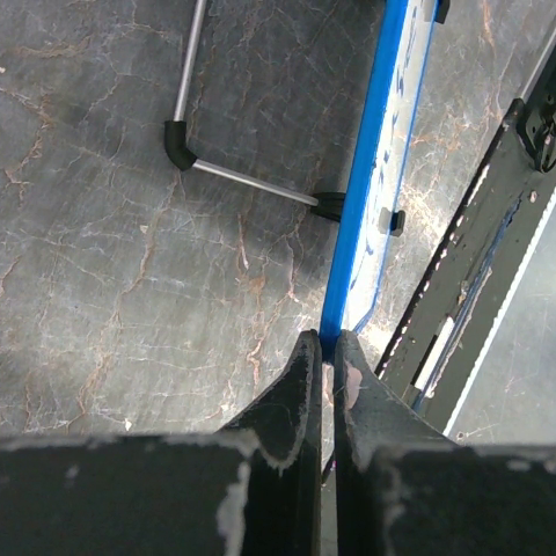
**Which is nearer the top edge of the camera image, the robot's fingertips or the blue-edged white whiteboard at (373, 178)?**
the blue-edged white whiteboard at (373, 178)

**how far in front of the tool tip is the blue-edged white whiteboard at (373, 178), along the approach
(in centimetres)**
~3.1 centimetres

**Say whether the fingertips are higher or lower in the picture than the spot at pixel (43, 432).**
higher

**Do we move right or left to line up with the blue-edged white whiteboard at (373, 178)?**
right

